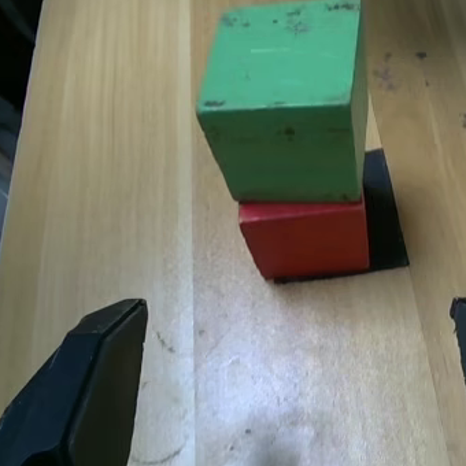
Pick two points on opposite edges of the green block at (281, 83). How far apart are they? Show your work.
Physical size ≈ 5.5 cm
Edges: (281, 3), (281, 200)
Apparent size = 200 - 3 = 197 px
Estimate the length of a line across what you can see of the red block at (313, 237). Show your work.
Physical size ≈ 3.9 cm
Edges: (247, 242), (366, 234)
Apparent size = √((366 - 247)² + (242 - 234)²) = 119 px
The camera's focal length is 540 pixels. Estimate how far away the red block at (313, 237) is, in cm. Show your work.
Distance from the camera = focal length · physical size / apparent size = 540 · 3.9 / 119 = 17.7 cm
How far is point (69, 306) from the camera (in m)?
0.222
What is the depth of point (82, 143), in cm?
26.3
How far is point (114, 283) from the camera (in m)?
0.221
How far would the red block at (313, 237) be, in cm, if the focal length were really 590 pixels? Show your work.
Distance from the camera = focal length · physical size / apparent size = 590 · 3.9 / 119 = 19.3 cm
